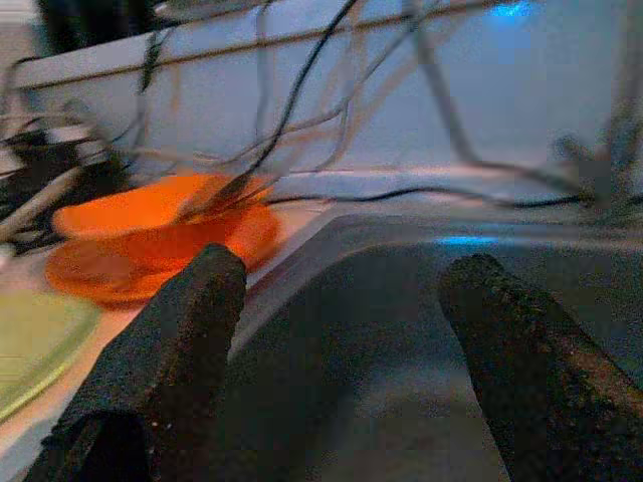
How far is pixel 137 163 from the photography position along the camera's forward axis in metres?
0.648

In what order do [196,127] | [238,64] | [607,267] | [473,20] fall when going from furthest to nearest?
[196,127]
[238,64]
[473,20]
[607,267]

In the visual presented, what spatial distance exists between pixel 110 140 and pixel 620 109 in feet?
2.274

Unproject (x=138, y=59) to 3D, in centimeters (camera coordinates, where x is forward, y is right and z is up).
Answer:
(55.5, -25.3, 24.7)

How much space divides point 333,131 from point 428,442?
1.134 ft

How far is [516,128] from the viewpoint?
0.397 m

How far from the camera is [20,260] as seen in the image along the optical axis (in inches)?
18.08

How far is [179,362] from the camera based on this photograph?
2.53 inches

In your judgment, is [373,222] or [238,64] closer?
[373,222]

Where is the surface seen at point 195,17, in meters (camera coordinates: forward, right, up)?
(0.477, -0.149, 0.263)

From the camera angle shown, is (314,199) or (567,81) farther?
(314,199)

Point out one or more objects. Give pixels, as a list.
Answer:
- orange dishes [151,226]

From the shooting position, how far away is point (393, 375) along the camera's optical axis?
1.324 ft

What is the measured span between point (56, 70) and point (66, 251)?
413 mm

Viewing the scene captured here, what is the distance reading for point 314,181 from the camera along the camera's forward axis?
515 millimetres

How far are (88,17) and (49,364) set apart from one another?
628mm

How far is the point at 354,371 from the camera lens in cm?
38.5

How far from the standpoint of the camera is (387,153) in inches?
18.51
